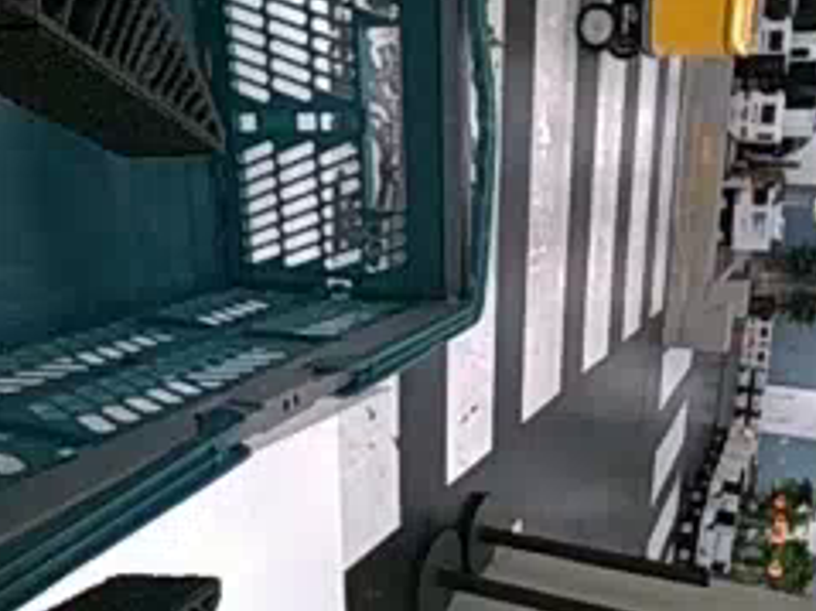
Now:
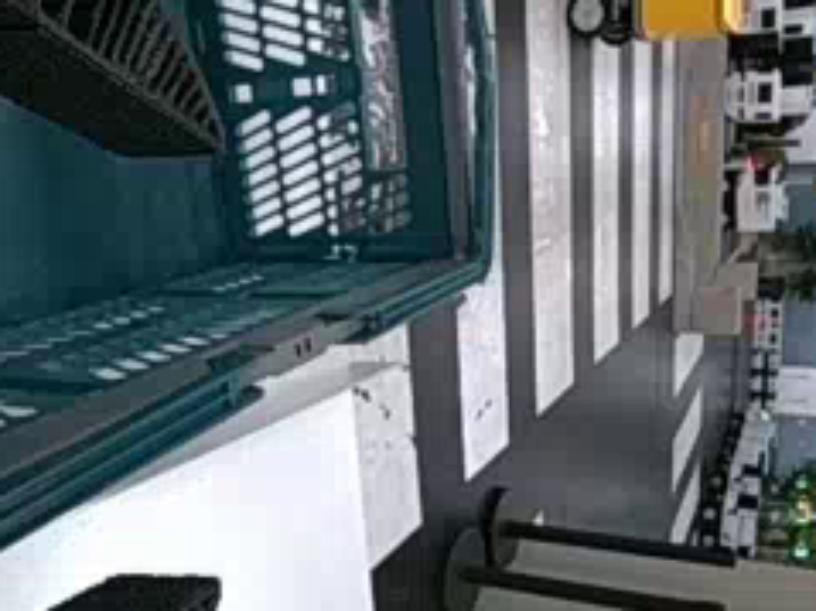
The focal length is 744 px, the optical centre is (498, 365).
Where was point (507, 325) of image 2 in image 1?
[497, 331]
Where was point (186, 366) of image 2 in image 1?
[175, 423]
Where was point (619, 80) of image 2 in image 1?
[624, 93]
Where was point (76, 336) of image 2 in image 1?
[68, 370]
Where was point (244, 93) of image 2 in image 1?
[249, 122]
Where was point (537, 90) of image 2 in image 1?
[542, 98]
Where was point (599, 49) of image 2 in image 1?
[606, 62]
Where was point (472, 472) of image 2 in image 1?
[454, 476]
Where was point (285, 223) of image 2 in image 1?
[281, 253]
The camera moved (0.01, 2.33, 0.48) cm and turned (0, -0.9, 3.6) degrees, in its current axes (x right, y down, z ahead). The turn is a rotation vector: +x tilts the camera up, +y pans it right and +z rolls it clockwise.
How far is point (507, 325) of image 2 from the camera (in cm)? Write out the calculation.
Match in image 1: (497, 331)
Lens distortion: small
Without the rotation = (497, 331) rotated by (0, 0.9, -3.6) degrees = (507, 331)
Disparity in y = 331 - 325 = 6 px, too small to triangulate
Depth ≈ 284.7 cm
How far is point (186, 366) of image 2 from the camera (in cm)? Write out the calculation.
Match in image 1: (175, 423)
Lens distortion: small
Without the rotation = (175, 423) rotated by (0, 0.9, -3.6) degrees = (193, 442)
Disparity in y = 442 - 366 = 76 px
Pixels from centre = 442 - 365 = 77 px
Depth = (focal length × move down - pixels from centre × move ahead) / disparity = (744 × 2.33 - 77 × 0.48) / 76 = (1733.52 - 36.96) / 76 = 1696.56 / 76 = 22.3 cm
